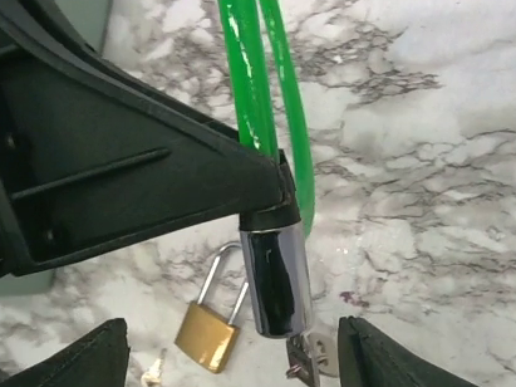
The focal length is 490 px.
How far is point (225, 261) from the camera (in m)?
0.455
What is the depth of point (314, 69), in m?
0.420
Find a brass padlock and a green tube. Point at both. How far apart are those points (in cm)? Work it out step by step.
Brass padlock: at (206, 337), depth ≈ 44.1 cm
Green tube: at (237, 27), depth ≈ 14.7 cm
Offset across the image ≈ 14.1 cm
Depth offset = 44.1 − 14.7 = 29.4 cm
Distance = √(offset across the image² + depth offset²) = √(14.1² + 29.4²) = 32.6 cm
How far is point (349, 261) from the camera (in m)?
0.387
